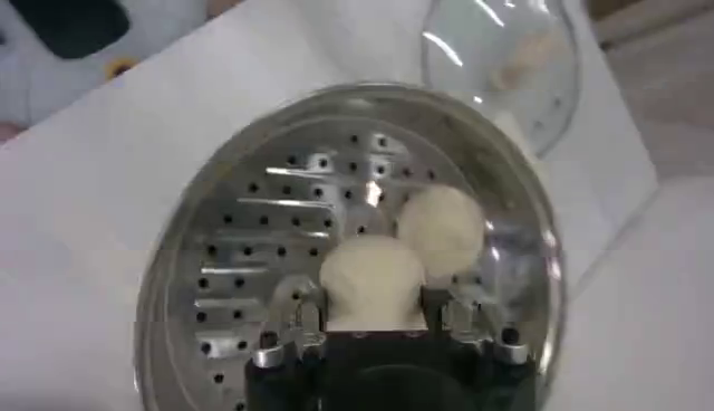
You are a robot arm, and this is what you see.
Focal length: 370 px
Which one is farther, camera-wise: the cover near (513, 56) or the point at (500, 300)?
cover near (513, 56)

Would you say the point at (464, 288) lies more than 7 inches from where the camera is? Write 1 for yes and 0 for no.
1

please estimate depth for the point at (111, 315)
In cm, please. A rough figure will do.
36

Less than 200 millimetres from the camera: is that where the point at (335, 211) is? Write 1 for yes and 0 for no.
0

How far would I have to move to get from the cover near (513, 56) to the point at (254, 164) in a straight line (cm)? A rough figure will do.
39

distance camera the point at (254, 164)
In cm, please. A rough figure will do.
26

